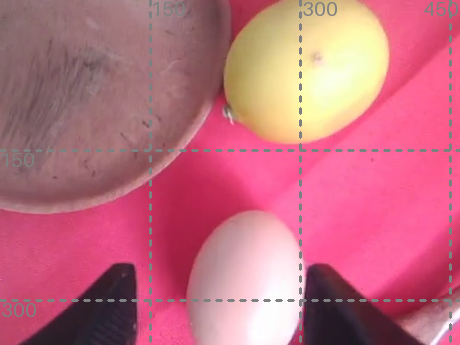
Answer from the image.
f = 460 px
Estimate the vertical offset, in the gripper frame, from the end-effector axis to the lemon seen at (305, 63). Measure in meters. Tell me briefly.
About 0.052 meters up.
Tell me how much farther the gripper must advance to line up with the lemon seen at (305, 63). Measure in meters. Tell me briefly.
0.054 meters ahead.
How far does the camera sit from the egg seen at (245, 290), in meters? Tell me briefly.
Around 0.153 meters.
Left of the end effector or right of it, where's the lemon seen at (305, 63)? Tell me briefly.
From what I can see, right.
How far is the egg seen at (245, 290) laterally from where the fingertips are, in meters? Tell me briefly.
Approximately 0.008 meters right.
